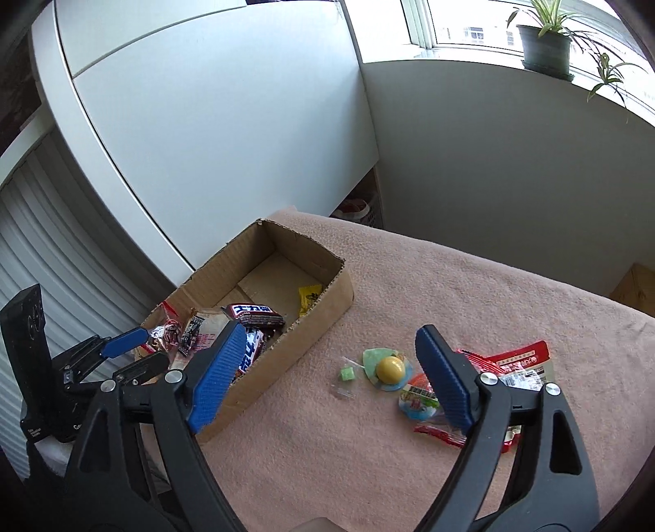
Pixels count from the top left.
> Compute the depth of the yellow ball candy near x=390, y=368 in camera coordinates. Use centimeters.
20.8cm.
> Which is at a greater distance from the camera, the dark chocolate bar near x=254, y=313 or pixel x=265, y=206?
Pixel x=265, y=206.
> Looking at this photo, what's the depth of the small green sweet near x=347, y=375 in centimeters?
22.1cm.
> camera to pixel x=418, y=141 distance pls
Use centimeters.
62.6cm.
